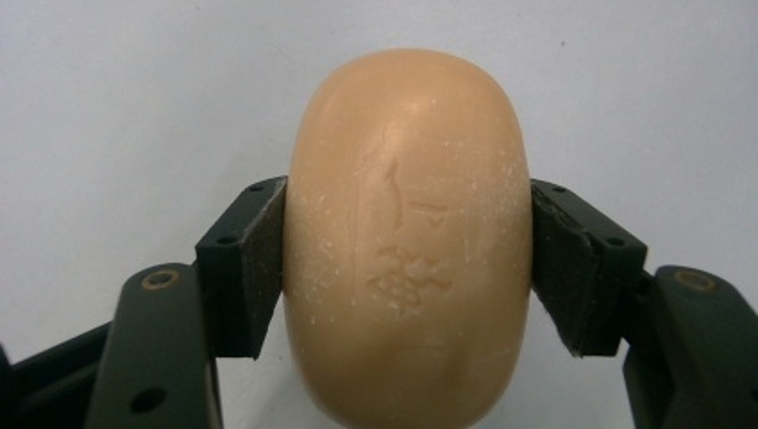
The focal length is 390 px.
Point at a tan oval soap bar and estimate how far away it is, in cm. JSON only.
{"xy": [408, 211], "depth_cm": 8.2}
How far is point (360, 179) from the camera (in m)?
0.084
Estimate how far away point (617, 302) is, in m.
0.075
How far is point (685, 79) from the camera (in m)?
0.151
